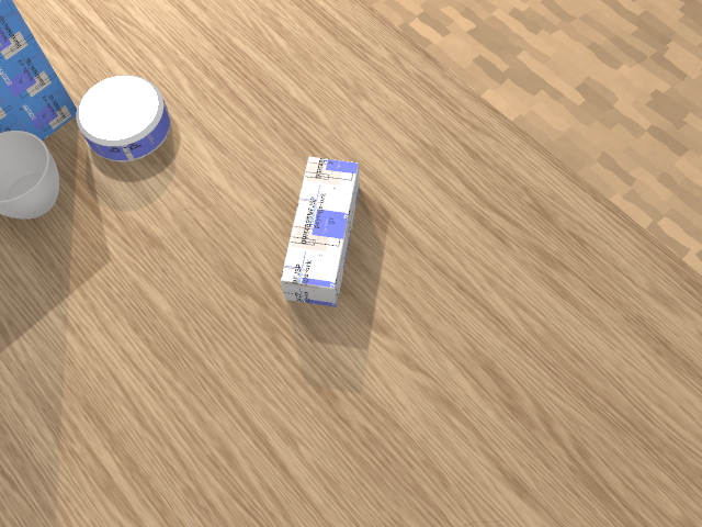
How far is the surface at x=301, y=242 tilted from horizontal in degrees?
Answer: 0
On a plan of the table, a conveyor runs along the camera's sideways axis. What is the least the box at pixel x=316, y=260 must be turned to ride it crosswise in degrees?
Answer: 12
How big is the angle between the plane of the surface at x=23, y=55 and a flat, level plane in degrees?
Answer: 90
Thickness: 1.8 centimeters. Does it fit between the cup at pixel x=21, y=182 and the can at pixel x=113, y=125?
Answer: Yes
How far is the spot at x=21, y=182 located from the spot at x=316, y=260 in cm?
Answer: 31.3
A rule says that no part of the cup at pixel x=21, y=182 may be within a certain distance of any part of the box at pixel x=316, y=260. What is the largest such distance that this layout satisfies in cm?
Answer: 22.6
